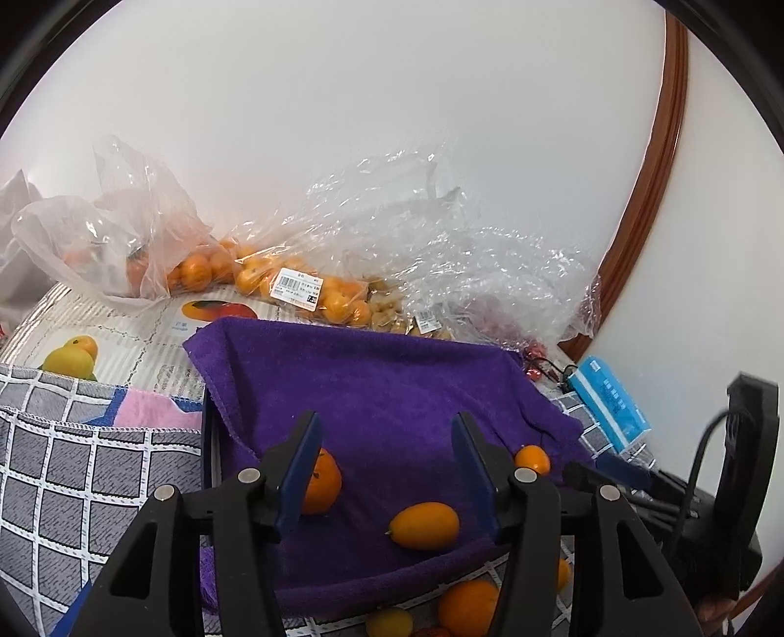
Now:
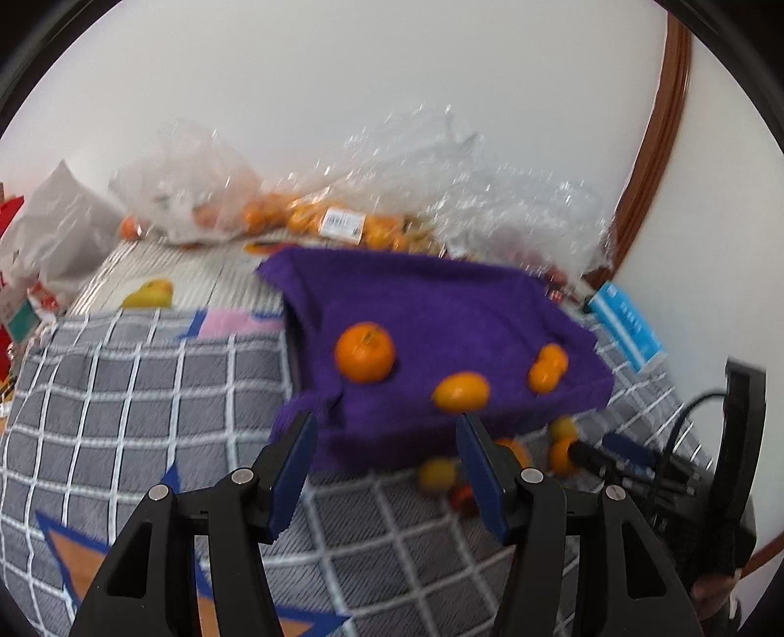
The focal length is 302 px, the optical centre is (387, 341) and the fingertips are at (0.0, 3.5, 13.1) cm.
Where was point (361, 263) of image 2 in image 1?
[312, 342]
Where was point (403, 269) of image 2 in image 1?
[363, 350]
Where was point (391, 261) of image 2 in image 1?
[349, 340]
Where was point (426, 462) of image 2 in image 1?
[378, 615]
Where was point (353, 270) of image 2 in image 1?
[301, 351]
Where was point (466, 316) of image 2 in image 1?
[435, 409]
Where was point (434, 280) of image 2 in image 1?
[400, 362]
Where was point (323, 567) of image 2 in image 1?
out of view
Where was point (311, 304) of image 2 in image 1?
[244, 397]
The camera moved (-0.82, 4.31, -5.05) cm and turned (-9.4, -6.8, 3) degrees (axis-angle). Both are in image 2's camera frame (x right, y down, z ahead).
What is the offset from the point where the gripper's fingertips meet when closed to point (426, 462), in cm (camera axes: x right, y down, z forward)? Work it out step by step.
Same point in image 1: (378, 615)
Lens distortion: too large to triangulate
Depth ≈ 17.8 cm
Right of the camera ≈ 2.5 cm
Down from the camera ≈ 7.6 cm
Offset = (right, down, depth) - fingertips = (2.5, 7.6, 17.8) - (0.0, 3.5, 13.1) = (2.5, 4.1, 4.7) cm
Is that point where the fingertips would close? no
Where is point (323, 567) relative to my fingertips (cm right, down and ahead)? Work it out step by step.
Same point in image 1: out of view, so can't triangulate
Depth ≈ 12.5 cm
Right of the camera ≈ -3.4 cm
Down from the camera ≈ 12.1 cm
Offset = (right, down, depth) - fingertips = (-3.4, 12.1, 12.5) - (0.0, 3.5, 13.1) = (-3.4, 8.6, -0.6) cm
Is that point where the fingertips would close? no
